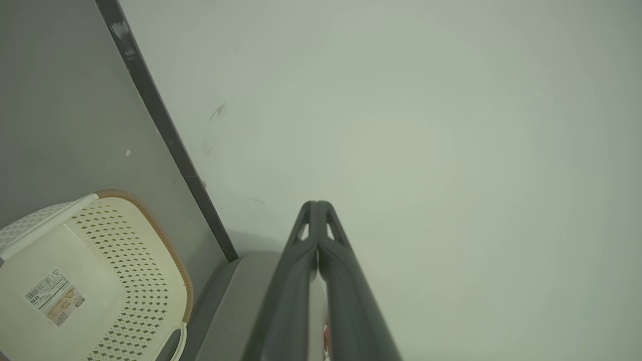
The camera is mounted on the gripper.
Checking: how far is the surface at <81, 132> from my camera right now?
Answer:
Roughly 416 millimeters
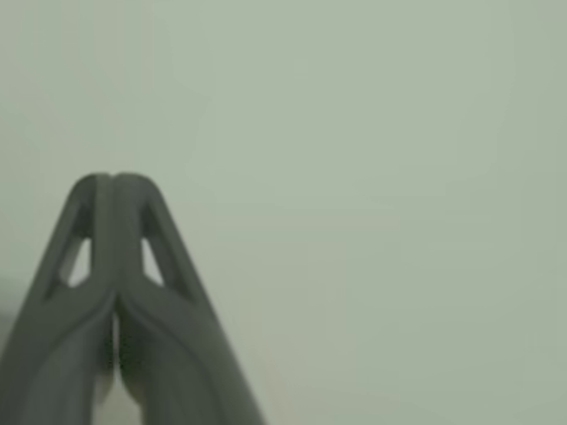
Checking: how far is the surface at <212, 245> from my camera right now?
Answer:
Roughly 696 millimeters
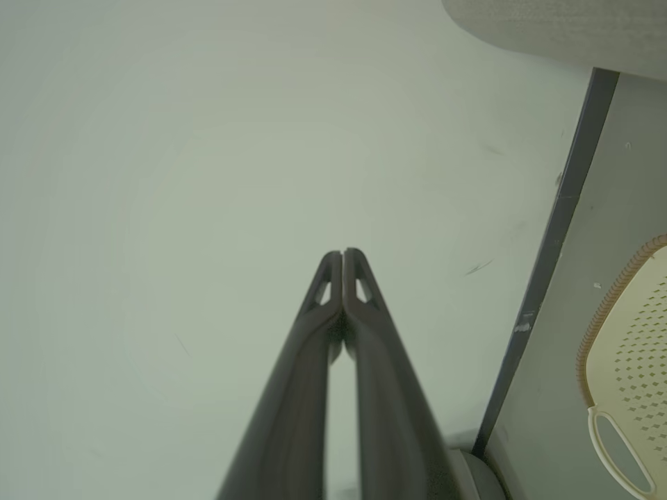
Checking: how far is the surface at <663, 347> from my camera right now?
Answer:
Roughly 421 millimeters
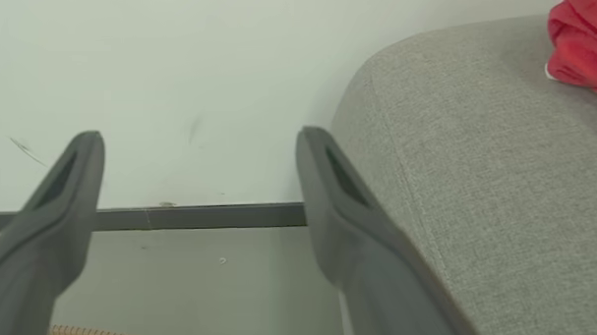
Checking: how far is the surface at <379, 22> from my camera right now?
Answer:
Roughly 519 millimeters
